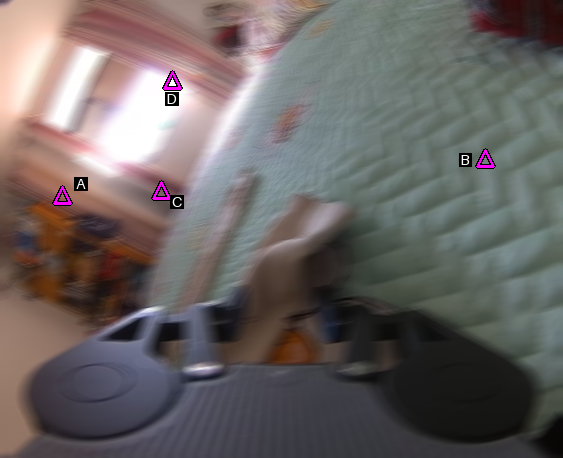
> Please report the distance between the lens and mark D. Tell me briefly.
Close to 196 cm.
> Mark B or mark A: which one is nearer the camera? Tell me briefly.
Pretty sure it's mark B.
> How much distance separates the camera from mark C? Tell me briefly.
Looks like 223 cm.
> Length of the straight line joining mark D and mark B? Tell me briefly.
Approximately 253 cm.
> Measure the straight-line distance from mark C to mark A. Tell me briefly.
Estimated: 111 cm.
